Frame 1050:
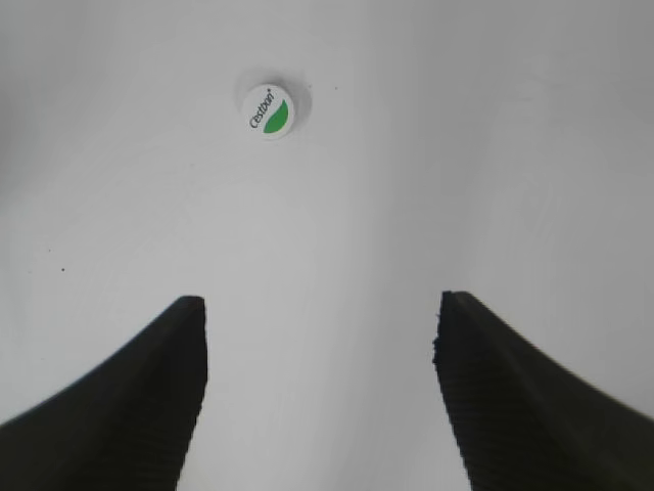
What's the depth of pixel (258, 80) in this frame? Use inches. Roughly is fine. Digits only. 11
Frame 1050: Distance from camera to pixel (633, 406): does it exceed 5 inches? yes
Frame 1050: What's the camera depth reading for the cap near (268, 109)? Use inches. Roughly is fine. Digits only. 11
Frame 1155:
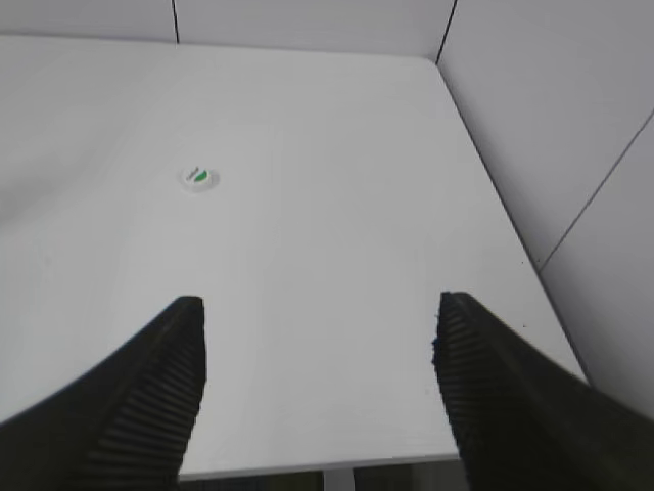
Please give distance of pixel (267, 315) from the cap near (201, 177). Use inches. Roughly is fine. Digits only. 7
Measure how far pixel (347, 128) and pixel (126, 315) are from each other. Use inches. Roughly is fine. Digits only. 14
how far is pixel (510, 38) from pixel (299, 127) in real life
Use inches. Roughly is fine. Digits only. 10
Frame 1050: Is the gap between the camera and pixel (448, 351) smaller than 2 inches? no
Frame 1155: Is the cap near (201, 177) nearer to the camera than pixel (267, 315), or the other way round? pixel (267, 315)
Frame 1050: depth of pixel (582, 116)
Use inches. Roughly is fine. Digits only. 11
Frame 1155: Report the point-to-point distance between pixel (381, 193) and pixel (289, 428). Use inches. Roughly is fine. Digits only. 11
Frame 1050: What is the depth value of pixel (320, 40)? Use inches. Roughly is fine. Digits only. 11
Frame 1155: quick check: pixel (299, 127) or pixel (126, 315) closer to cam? pixel (126, 315)
